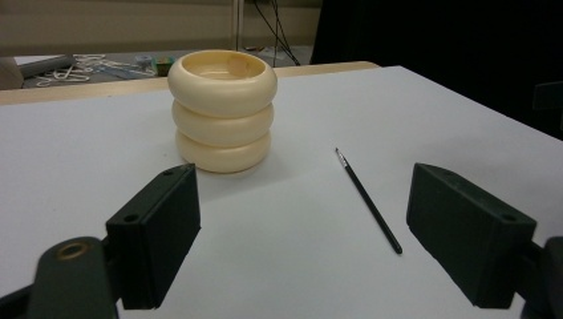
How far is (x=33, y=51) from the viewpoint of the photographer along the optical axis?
1.290 metres

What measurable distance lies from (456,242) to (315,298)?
14.8 cm

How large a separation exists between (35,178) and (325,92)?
41.1 centimetres

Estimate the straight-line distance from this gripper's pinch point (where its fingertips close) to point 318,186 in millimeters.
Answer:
193

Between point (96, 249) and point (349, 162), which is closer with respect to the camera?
point (96, 249)

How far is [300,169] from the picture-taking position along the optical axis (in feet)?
1.058

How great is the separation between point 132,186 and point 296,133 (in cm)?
20.5

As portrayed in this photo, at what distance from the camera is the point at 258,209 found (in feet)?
0.876

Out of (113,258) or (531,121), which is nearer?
(113,258)

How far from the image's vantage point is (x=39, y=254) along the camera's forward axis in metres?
0.204

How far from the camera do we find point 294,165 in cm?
32.7

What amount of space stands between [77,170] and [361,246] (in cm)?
27.6

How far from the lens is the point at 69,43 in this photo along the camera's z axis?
1.328m

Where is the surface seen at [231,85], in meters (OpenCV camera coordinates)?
(-0.042, -0.063, 0.244)

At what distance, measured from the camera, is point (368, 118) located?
44.3 cm

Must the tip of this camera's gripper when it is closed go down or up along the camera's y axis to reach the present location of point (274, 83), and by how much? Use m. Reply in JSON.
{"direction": "up", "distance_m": 0.080}

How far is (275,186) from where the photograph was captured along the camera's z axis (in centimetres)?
29.4

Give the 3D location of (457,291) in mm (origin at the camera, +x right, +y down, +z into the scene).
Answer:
(138, 103, 224)

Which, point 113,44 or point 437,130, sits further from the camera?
point 113,44

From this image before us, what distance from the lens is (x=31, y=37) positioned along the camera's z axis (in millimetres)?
1259

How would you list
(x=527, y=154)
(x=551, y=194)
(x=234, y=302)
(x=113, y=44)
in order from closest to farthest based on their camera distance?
(x=234, y=302)
(x=551, y=194)
(x=527, y=154)
(x=113, y=44)

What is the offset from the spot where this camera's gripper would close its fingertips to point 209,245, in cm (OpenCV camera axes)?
(-6.7, 6.1, 11.6)

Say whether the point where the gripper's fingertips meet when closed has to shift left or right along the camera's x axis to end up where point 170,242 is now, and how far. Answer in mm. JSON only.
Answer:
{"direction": "left", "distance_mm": 40}

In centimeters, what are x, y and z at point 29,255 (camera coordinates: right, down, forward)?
(-17.8, 6.8, 20.3)

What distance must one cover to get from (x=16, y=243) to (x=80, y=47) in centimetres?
149.9

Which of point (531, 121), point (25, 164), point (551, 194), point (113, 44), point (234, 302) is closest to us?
point (234, 302)

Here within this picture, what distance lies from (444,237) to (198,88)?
213 mm
